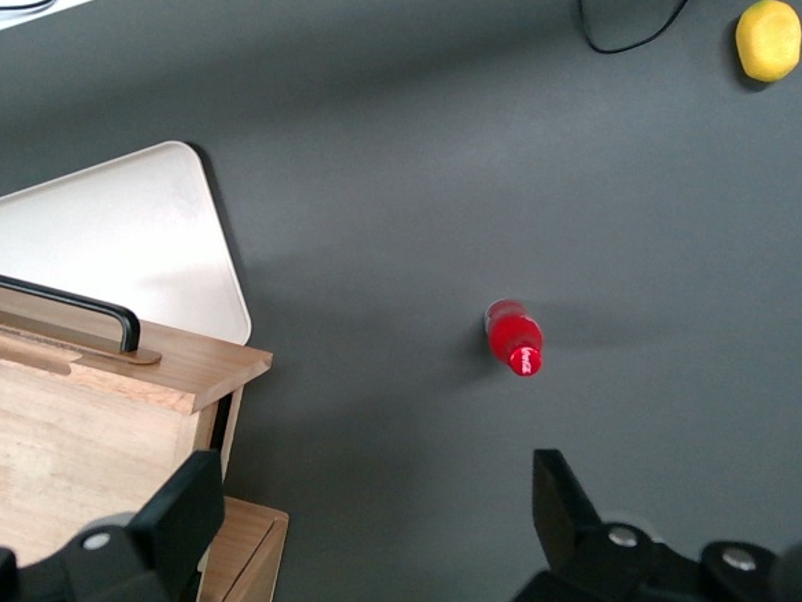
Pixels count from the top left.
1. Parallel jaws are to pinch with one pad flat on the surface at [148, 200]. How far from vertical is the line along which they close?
0 degrees.
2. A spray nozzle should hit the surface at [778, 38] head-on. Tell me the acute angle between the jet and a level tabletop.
86 degrees.
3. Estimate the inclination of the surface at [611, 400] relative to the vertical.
90 degrees.
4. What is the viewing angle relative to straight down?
10 degrees.
